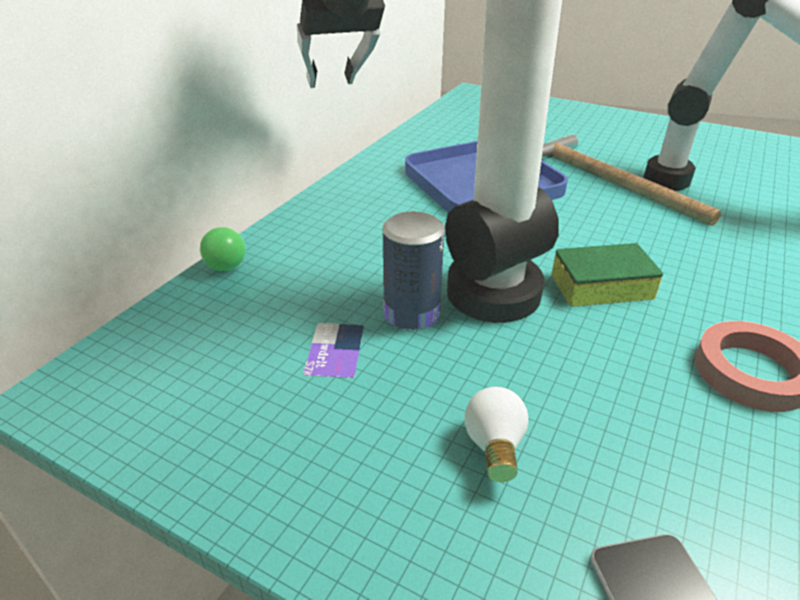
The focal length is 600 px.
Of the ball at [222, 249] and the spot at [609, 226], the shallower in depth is the ball at [222, 249].
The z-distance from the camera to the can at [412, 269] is 62.4 cm.
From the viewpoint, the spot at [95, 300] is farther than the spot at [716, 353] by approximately 12.7 cm.
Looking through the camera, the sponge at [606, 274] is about 70.0 cm away.
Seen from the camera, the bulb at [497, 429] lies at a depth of 50.6 cm.
